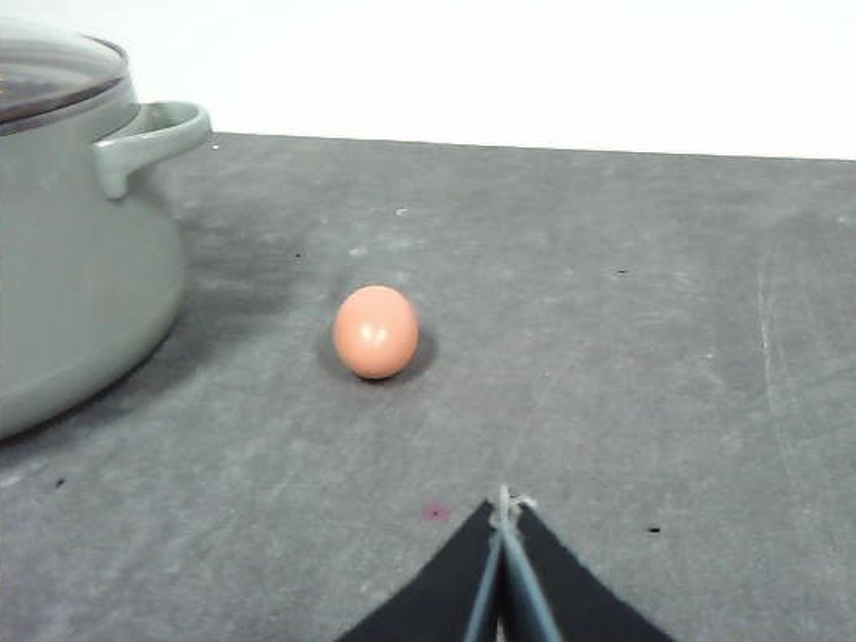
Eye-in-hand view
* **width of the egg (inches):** 1.7
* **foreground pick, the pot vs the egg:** pot
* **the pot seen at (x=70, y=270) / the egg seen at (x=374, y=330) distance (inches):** 5.1
